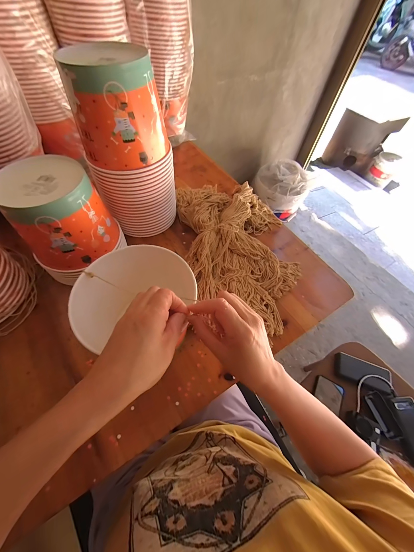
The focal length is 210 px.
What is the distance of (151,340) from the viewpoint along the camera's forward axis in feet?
0.662

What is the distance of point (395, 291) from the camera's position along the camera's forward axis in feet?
4.205

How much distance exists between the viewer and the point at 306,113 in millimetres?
1162

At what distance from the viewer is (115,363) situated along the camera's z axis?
0.185 meters

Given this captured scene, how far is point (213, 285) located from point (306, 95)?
1244 millimetres

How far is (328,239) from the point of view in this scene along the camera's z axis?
147.0cm

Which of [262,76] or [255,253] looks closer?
[255,253]

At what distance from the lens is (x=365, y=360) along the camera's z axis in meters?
0.662

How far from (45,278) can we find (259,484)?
1.601 feet

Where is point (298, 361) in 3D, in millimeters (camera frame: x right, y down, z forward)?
(450, 419, 1045)

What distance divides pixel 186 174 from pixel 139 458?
0.721 m

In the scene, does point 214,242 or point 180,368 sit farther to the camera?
point 214,242

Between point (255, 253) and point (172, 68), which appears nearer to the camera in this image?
point (255, 253)

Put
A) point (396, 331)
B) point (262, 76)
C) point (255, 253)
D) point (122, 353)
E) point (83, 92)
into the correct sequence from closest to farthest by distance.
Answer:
point (122, 353), point (83, 92), point (255, 253), point (262, 76), point (396, 331)

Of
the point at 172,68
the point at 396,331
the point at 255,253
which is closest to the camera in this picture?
the point at 255,253

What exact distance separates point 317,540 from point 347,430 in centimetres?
15.3

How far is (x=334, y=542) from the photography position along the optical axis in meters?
0.172

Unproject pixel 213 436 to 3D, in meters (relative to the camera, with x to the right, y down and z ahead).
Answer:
(0.012, 0.288, 0.381)

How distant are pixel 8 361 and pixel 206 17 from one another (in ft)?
3.515

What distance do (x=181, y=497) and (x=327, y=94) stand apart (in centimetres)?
165.6

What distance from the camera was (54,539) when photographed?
0.452 metres

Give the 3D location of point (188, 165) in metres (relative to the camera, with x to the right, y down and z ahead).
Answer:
(-0.060, -0.359, 0.689)

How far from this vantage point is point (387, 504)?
0.215 m
